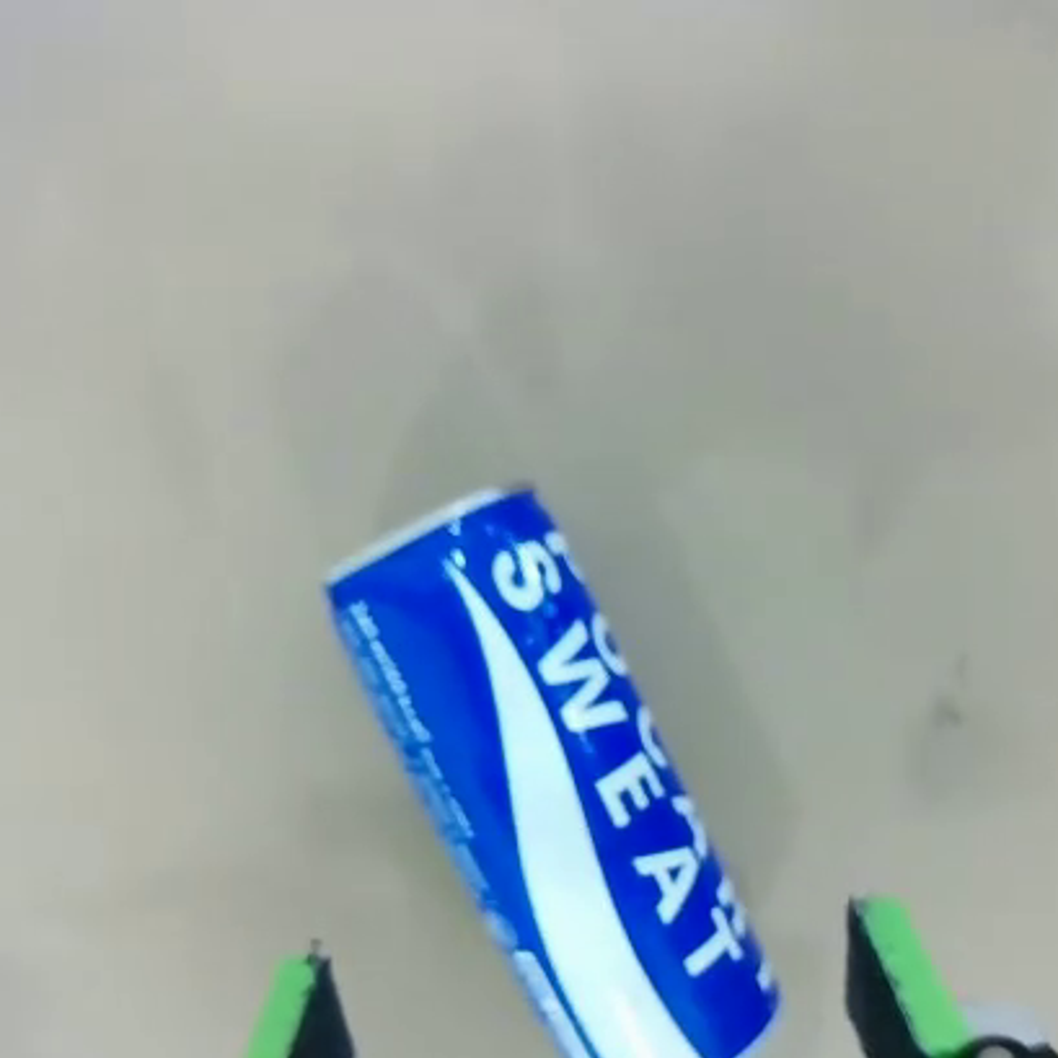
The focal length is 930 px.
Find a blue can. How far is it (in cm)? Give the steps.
Pixel: (516, 720)
Endpoints: (456, 860), (666, 755)
Apparent span = sqrt((666 - 456)**2 + (860 - 755)**2) = 235 px
Physical span ~ 4.8 cm
Distance from the camera = focal length * physical span / apparent span = 930 * 4.8 / 235 = 19.0 cm
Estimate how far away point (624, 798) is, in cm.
18.1
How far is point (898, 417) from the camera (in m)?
0.243
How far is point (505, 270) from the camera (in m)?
0.224
